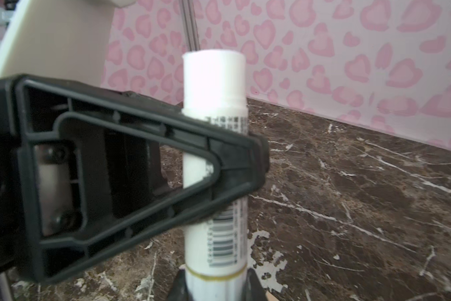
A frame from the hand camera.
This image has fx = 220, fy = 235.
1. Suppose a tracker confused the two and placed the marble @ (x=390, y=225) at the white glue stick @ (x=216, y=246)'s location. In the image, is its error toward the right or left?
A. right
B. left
B.
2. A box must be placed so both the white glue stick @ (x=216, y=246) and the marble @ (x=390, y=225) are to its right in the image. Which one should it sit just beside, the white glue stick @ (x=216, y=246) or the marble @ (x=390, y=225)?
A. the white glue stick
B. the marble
A.
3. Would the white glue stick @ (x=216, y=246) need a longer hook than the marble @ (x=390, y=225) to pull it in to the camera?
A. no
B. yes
A.
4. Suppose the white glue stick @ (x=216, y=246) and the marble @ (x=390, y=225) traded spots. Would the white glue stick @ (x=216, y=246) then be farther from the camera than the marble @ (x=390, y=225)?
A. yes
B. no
A.
